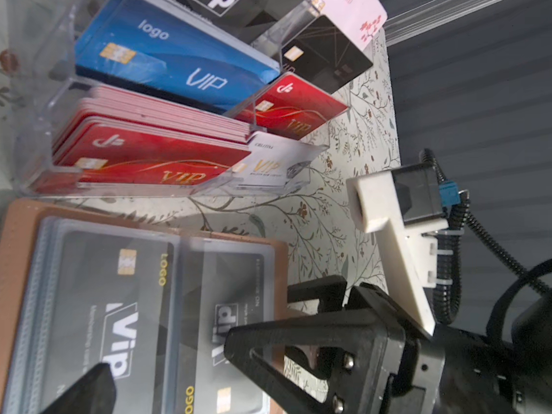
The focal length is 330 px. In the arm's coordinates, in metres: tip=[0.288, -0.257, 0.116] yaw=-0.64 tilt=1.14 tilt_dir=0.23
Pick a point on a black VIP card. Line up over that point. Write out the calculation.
Black VIP card: at (322, 56)
Going straight down, the gripper lands at: (101, 356)
Offset right in the picture ≈ 0.079 m
Offset up in the picture ≈ 0.164 m
Picture right, in the arm's axes = (cos(yaw), sin(yaw)) = (cos(-0.64), sin(-0.64)) = (0.802, -0.597)
Picture up, in the arm's axes = (-sin(yaw), cos(yaw)) = (0.597, 0.802)
Move = offset right * picture right + offset up * picture up = 0.079 * (0.802, -0.597) + 0.164 * (0.597, 0.802) = (0.161, 0.084) m
Target = tip + move = (0.288, -0.257) + (0.161, 0.084) = (0.449, -0.173) m
Distance to move = sqrt(0.161^2 + 0.084^2) = 0.182 m
Lined up before the move (within 0.02 m)? 0.182 >= 0.02, so no
